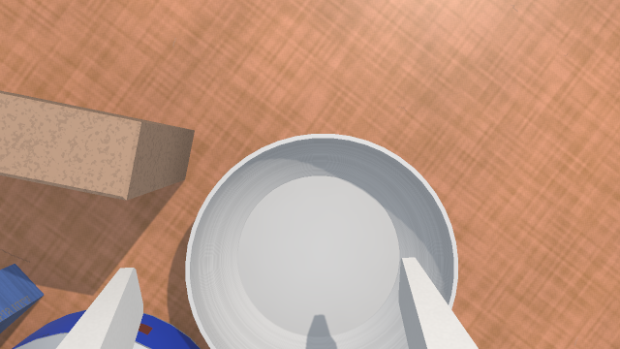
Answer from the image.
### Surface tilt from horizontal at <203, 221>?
72°.

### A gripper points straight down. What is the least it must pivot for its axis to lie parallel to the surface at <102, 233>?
90°.

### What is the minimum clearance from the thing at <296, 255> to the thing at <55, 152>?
12 millimetres.

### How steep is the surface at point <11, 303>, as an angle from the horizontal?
90°.

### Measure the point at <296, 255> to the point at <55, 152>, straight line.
96 millimetres.

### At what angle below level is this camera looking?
86°.

